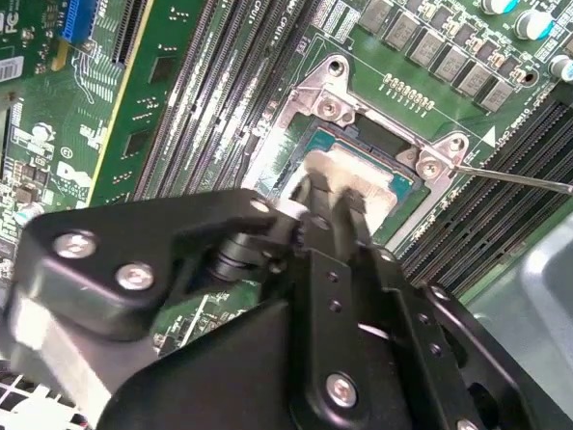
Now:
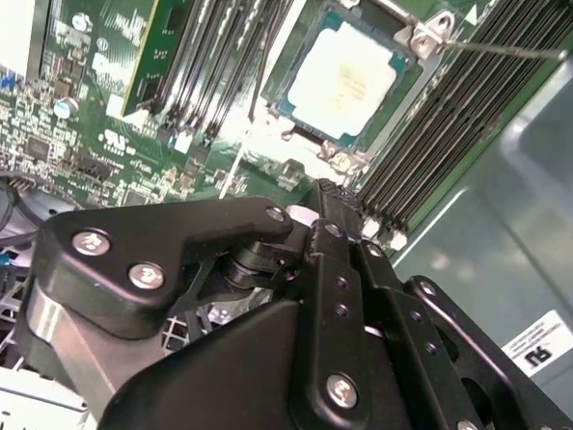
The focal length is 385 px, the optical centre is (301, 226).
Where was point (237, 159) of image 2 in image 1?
hidden
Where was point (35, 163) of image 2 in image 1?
[0, 261]
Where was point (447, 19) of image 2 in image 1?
[459, 141]
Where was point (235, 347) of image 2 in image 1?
on the gripper
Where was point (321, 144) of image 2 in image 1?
hidden
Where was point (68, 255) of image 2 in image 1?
on the gripper
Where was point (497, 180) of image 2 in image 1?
[516, 320]
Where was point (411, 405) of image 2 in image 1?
on the gripper
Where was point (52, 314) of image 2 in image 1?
on the gripper
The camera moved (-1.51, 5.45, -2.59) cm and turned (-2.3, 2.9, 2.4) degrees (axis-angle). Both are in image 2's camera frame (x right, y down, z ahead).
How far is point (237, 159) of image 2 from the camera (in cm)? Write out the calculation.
Match in image 1: hidden, so can't triangulate
Depth by eye ≈ 21.9 cm
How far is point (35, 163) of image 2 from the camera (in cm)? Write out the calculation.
Match in image 1: (0, 261)
Lens distortion: small
Without the rotation = (0, 261) rotated by (2.3, -2.9, -2.4) degrees = (-30, 260)
Shift in y = 260 - 163 = 97 px
Pixels from centre = 260 - 226 = 34 px
Depth = (focal length * move down - pixels from centre * move ahead) / shift = (385 * 5.45 - 34 * (-2.59)) / 97 = (2098.25 - (-88.06)) / 97 = 2186.31 / 97 = 22.5 cm
